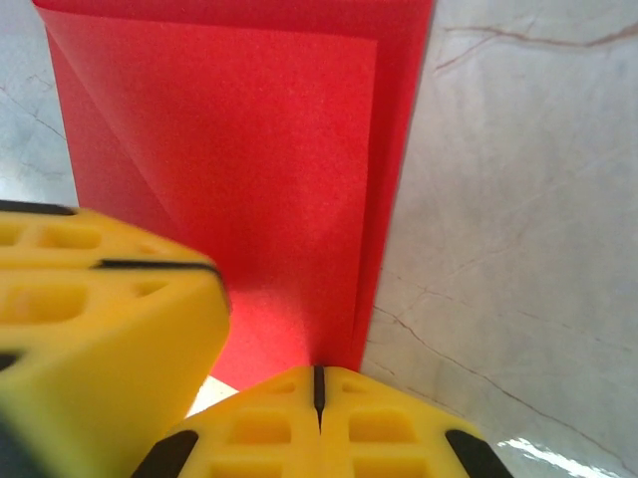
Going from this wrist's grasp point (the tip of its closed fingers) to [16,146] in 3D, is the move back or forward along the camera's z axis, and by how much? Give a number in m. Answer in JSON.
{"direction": "forward", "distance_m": 0.031}

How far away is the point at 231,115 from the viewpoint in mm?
74

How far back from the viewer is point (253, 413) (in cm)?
7.0

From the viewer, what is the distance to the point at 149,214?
0.102m

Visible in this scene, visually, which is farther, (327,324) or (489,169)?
(327,324)

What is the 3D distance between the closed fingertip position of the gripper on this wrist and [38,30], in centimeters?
11.4

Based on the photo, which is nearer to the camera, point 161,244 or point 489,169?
point 489,169

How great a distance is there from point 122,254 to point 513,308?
0.071 metres

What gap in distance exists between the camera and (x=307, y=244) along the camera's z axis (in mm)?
77

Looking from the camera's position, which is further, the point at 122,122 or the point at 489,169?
the point at 122,122

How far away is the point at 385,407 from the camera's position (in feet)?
0.229

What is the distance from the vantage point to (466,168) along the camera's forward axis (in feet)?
0.201

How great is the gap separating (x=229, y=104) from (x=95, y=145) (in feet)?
0.170

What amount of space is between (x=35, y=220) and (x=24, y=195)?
0.230ft

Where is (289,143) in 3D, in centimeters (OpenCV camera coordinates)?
(-0.4, -1.7, 7.0)

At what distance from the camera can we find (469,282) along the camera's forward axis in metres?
0.068

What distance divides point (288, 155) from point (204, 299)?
30mm

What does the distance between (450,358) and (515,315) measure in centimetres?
1.6

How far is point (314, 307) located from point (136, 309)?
0.036 meters

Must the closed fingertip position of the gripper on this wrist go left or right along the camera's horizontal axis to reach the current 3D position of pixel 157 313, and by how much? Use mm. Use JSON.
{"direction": "left", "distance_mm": 26}

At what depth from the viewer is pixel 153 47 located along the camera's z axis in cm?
7.8

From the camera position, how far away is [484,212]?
0.204 ft

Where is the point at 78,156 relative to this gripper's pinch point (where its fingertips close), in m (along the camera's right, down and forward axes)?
(-0.067, -0.058, 0.015)

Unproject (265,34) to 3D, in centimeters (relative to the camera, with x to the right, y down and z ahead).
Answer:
(-0.8, -3.5, 6.5)

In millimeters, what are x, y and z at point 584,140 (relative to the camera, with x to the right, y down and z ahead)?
(37, -13, 52)
